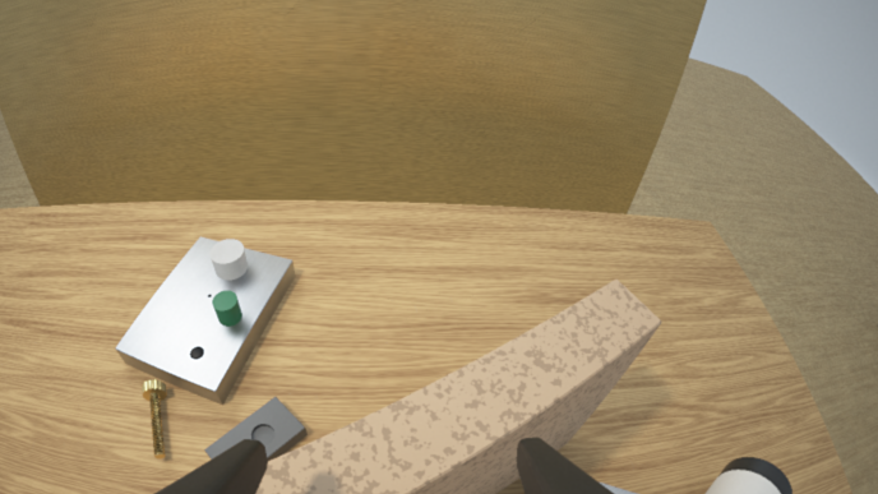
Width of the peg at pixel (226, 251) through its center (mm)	29 millimeters
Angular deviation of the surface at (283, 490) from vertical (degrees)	90 degrees
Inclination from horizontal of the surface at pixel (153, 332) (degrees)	0 degrees
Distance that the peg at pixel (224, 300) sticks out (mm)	19 millimeters
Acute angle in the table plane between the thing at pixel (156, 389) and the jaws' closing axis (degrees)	69 degrees
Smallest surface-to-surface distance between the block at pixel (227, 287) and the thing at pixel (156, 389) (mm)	5 millimeters
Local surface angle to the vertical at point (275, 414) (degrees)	90 degrees
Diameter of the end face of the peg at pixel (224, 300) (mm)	20 millimeters
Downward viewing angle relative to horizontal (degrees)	42 degrees
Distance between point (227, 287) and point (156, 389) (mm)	103 millimeters
